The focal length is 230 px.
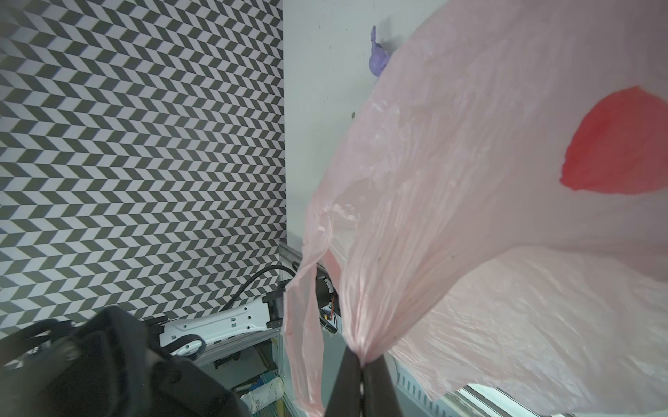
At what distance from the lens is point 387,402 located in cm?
6.3

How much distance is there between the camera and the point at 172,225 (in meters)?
0.59

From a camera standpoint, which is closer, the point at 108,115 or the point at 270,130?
the point at 108,115

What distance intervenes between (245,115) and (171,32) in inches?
8.39

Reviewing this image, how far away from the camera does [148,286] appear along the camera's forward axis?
583 mm

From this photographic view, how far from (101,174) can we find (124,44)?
0.861ft

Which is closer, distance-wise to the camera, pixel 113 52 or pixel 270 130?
pixel 113 52

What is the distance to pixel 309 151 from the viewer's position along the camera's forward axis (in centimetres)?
57.5

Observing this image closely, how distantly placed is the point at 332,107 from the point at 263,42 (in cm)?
37.1

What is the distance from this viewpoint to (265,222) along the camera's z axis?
2.468 ft

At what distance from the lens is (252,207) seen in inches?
28.16

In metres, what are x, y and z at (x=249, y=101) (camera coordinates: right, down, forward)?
(-0.284, -0.302, 0.662)

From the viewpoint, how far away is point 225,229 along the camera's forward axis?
67.7 cm

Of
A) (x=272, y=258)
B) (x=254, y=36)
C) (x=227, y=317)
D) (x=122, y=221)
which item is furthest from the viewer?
(x=272, y=258)

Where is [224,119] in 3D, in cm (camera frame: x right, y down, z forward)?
(-33.9, -24.3, 62.9)

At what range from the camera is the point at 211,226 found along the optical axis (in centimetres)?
65.0

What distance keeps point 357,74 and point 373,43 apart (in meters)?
0.06
